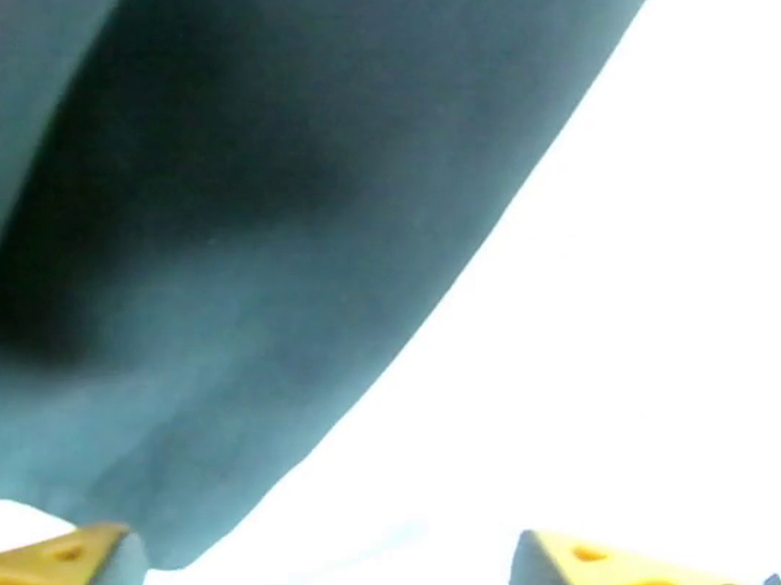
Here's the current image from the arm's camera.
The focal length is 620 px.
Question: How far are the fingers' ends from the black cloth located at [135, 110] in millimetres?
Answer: Close to 77 millimetres.

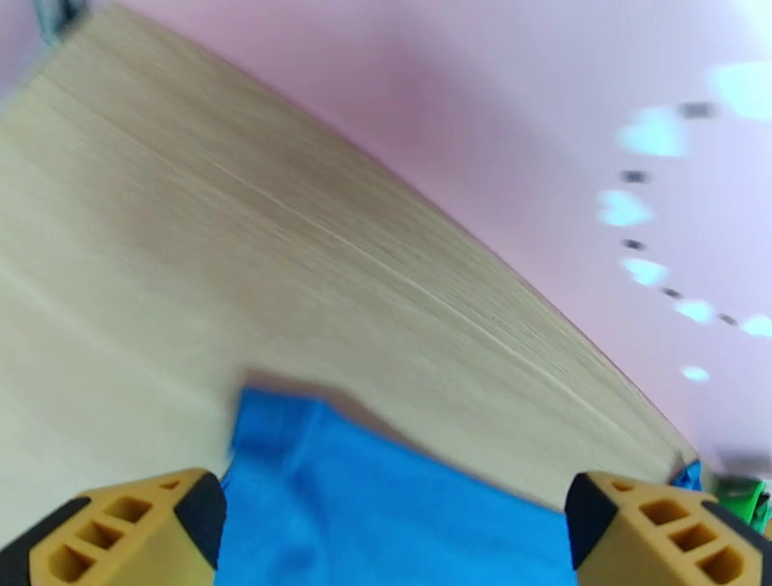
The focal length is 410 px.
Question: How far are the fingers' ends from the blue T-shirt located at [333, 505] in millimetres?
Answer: Close to 103 millimetres.

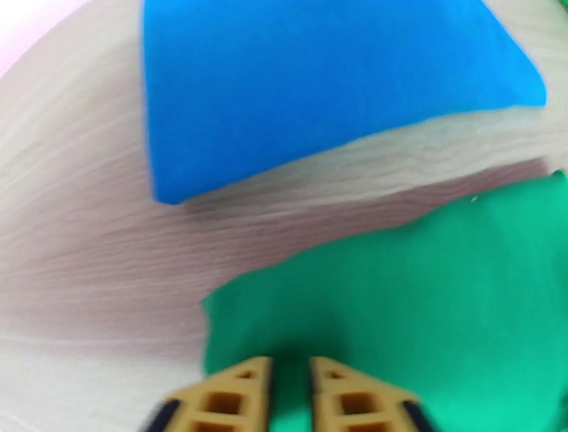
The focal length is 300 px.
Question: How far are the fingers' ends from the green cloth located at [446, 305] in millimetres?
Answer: Close to 63 millimetres.

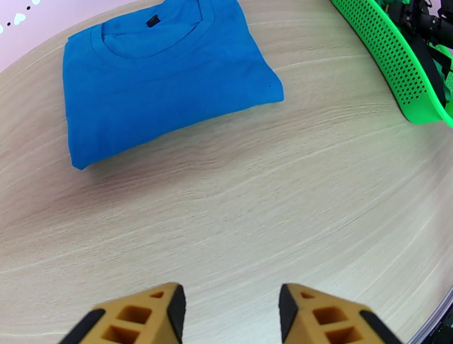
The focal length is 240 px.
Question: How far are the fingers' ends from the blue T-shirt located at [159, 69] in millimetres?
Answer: Close to 228 millimetres.

